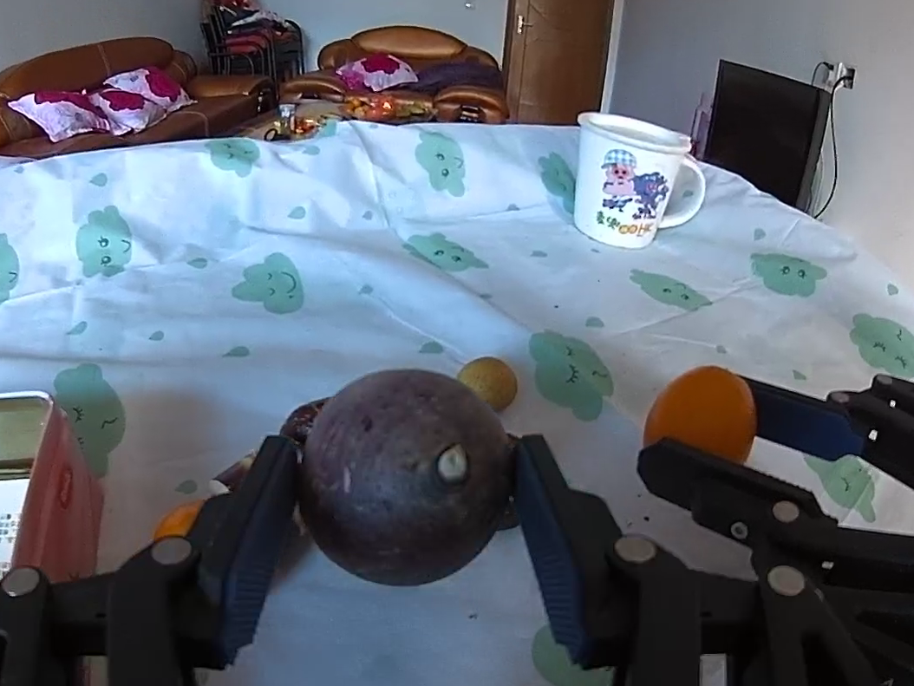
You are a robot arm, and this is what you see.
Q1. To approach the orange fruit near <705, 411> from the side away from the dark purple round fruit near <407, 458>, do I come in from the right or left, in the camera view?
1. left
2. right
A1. 2.

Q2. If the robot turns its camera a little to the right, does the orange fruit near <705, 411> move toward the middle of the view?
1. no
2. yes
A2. 2.

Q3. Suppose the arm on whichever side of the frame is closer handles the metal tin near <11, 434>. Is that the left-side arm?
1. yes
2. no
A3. 1.

